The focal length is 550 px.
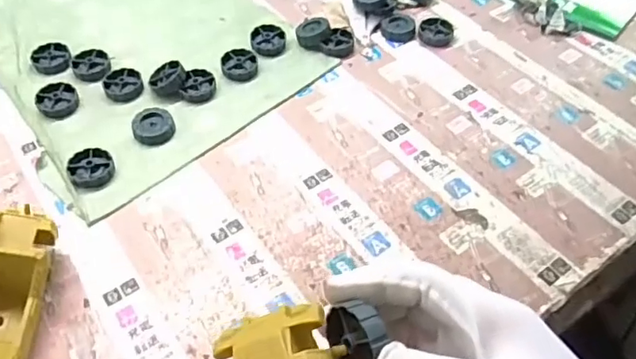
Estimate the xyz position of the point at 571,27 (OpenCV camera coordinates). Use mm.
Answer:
(287, -172, 625)

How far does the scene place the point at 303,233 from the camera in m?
0.467

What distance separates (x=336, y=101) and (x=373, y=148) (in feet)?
0.238

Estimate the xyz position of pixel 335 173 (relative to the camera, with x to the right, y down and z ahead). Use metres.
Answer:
(0.016, -0.005, 0.507)

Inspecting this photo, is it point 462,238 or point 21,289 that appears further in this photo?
point 462,238

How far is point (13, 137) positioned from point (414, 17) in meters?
0.442

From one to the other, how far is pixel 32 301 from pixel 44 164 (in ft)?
0.518

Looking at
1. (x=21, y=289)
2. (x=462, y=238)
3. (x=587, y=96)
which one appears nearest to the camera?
(x=21, y=289)

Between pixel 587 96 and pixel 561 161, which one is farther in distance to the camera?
pixel 587 96

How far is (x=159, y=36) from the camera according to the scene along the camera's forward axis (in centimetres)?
61.8

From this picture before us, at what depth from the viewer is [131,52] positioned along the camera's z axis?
1.964 feet

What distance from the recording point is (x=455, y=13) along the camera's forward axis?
0.651 meters

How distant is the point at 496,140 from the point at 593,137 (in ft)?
0.308

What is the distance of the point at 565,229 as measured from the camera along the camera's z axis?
0.468 m

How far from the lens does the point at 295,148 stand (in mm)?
526

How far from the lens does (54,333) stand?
41.0cm

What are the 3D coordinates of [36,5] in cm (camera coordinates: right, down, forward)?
(-32.9, -20.2, 64.6)

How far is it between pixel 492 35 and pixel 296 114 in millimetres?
251

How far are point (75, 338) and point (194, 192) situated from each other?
0.497 ft

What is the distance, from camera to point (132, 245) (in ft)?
1.504

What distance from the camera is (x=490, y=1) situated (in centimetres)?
67.2

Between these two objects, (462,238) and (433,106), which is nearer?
(462,238)

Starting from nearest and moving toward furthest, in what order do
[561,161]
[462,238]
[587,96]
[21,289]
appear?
[21,289] → [462,238] → [561,161] → [587,96]
